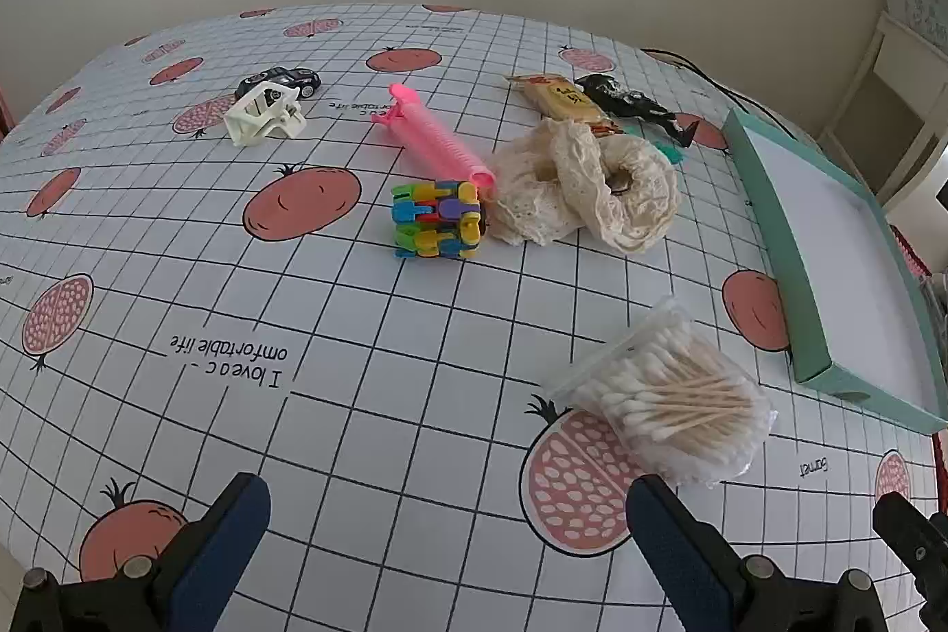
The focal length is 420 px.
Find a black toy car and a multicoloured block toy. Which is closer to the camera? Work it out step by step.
Black toy car: at (301, 78), depth: about 27.3 cm
Multicoloured block toy: at (438, 217), depth: about 18.1 cm
Compare the depths: 18.1 < 27.3
Closer: multicoloured block toy
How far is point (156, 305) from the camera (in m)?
0.191
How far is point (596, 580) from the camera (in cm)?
14.5
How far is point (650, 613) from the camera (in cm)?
13.7
